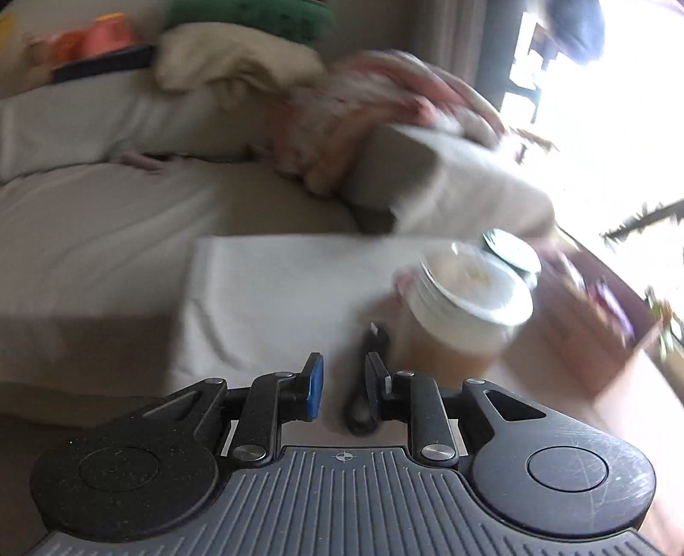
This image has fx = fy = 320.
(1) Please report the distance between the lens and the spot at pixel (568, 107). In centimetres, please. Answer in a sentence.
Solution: That's 182.9 centimeters.
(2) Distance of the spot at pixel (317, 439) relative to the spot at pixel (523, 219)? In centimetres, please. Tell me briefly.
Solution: Somewhere around 43.3 centimeters.
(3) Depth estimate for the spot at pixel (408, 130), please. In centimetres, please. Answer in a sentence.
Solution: It's 45.9 centimeters away.
